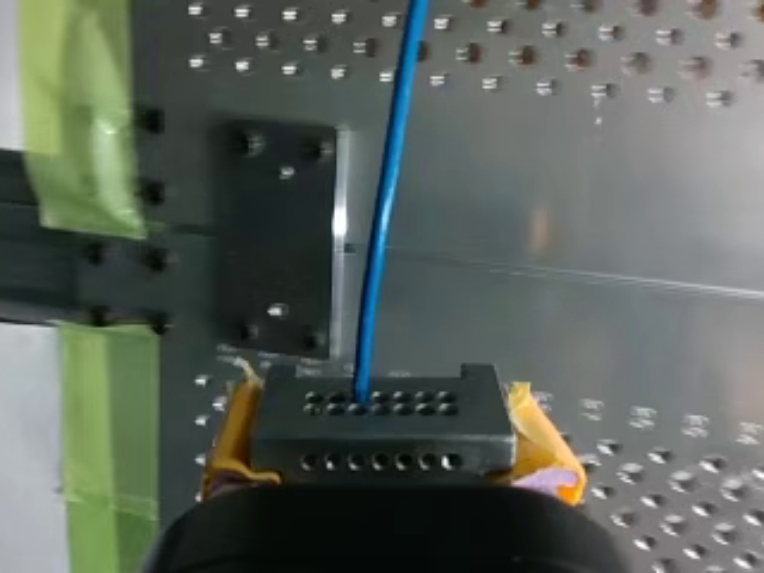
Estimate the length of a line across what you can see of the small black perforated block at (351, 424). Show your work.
Physical span: about 3.9 cm
Endpoints: (254, 424), (509, 424)
Span in the image = 509 - 254 = 255 px
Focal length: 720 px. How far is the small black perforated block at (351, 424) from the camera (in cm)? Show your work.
Distance from the camera = focal length * physical span / span in the image = 720 * 3.9 / 255 = 11.0 cm
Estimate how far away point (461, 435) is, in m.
0.107
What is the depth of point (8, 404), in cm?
36.0
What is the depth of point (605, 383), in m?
0.292
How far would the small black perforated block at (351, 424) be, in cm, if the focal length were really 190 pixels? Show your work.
Distance from the camera = focal length * physical span / span in the image = 190 * 3.9 / 255 = 2.9 cm
